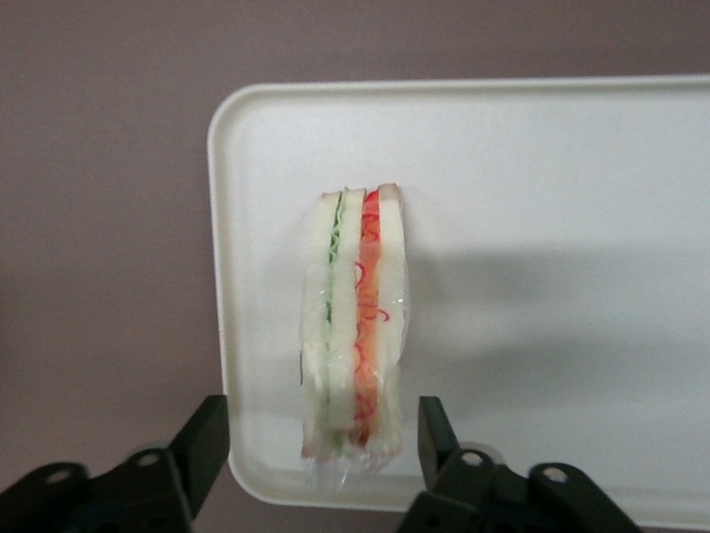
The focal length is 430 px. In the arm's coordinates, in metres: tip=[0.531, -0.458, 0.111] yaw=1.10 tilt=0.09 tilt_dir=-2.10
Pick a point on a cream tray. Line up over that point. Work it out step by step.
Cream tray: at (555, 279)
Going straight down, the gripper lands at: (333, 389)
Gap right in the picture ≈ 0.121 m
Gap up in the picture ≈ 0.030 m
Picture right, in the arm's axes = (cos(yaw), sin(yaw)) = (cos(1.10), sin(1.10)) = (0.454, 0.891)
Picture up, in the arm's axes = (-sin(yaw), cos(yaw)) = (-0.891, 0.454)
Move = gap right · picture right + gap up · picture up = 0.121 · (0.454, 0.891) + 0.030 · (-0.891, 0.454) = (0.028, 0.121) m
Target = tip + move = (0.531, -0.458) + (0.028, 0.121) = (0.559, -0.337) m
Distance to move = √(0.028² + 0.121²) = 0.124 m
Lined up to begin with (within 0.02 m)? 0.124 ≥ 0.02, so no
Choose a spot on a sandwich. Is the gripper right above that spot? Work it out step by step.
Sandwich: at (356, 323)
Going straight down, the gripper lands at: (333, 389)
Gap right in the picture ≈ 0.008 m
Gap up in the picture ≈ 0.022 m
Picture right, in the arm's axes = (cos(yaw), sin(yaw)) = (cos(1.10), sin(1.10)) = (0.454, 0.891)
Picture up, in the arm's axes = (-sin(yaw), cos(yaw)) = (-0.891, 0.454)
Move = gap right · picture right + gap up · picture up = 0.008 · (0.454, 0.891) + 0.022 · (-0.891, 0.454) = (-0.016, 0.017) m
Target = tip + move = (0.531, -0.458) + (-0.016, 0.017) = (0.515, -0.441) m
Distance to move = √((-0.016)² + 0.017²) = 0.023 m
Lined up (within 0.02 m)? 0.023 ≥ 0.02, so no
